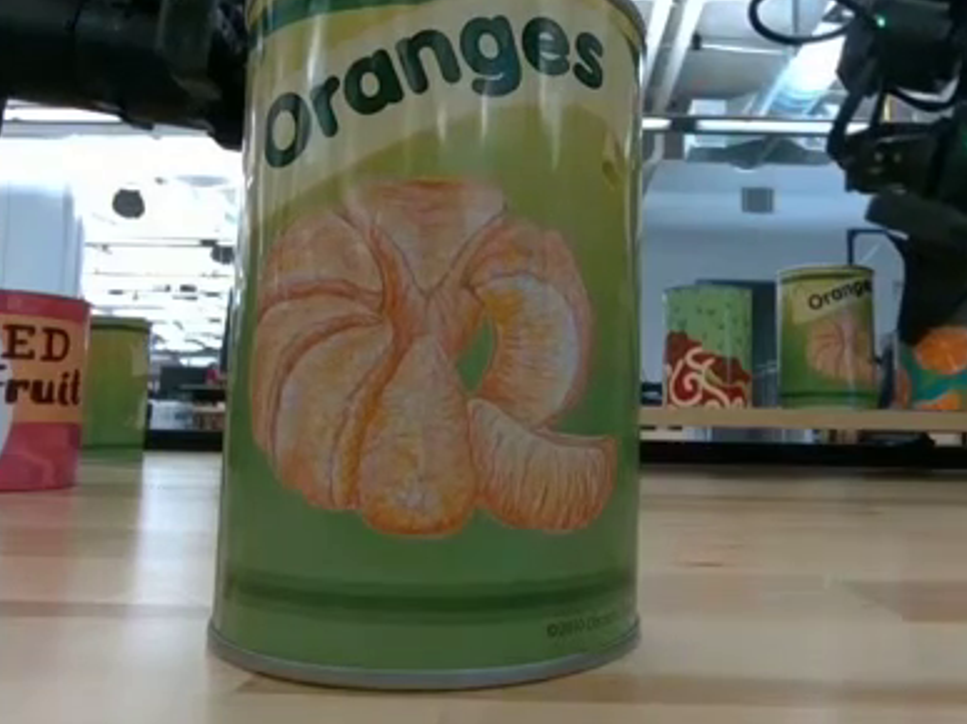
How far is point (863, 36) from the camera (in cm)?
52.4
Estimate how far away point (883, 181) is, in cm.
53.8
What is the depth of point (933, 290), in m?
0.523
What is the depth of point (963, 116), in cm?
50.1
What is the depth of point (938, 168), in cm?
51.5
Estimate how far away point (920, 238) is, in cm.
45.9
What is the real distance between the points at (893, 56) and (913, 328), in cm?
17.5
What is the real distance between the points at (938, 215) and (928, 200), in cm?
1.1
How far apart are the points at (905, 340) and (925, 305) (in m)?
0.030
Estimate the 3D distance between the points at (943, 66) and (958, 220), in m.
0.126
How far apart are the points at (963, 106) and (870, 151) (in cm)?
5.8
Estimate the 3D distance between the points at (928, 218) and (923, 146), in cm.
8.6
